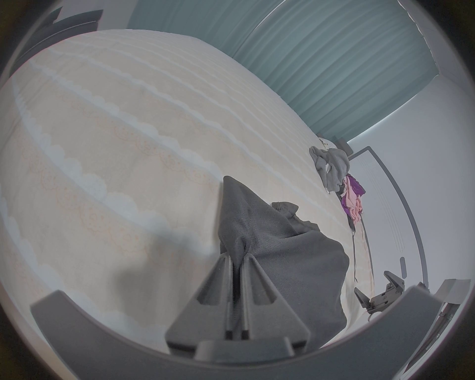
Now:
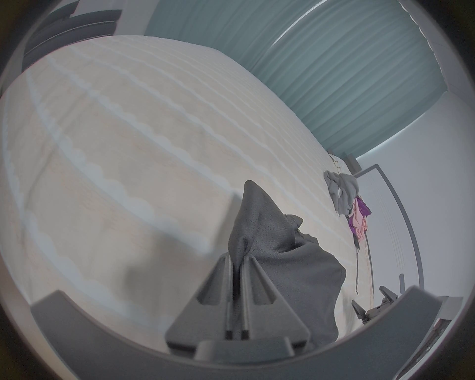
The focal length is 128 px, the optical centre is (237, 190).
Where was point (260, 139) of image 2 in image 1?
[220, 100]
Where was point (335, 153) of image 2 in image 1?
[325, 136]
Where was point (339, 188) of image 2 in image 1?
[327, 164]
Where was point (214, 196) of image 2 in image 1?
[133, 142]
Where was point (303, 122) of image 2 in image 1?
[291, 106]
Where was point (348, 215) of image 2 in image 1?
[340, 194]
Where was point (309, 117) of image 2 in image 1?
[296, 101]
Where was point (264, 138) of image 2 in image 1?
[226, 101]
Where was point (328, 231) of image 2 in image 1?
[314, 206]
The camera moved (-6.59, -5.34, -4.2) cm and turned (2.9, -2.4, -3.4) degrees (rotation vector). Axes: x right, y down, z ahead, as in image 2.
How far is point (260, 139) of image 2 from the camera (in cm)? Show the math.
Same point in image 1: (220, 100)
Lens distortion: too large to triangulate
Estimated depth ≈ 27.5 cm
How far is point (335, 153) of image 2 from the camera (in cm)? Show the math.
Same point in image 1: (325, 136)
Lens distortion: too large to triangulate
Estimated depth ≈ 146.4 cm
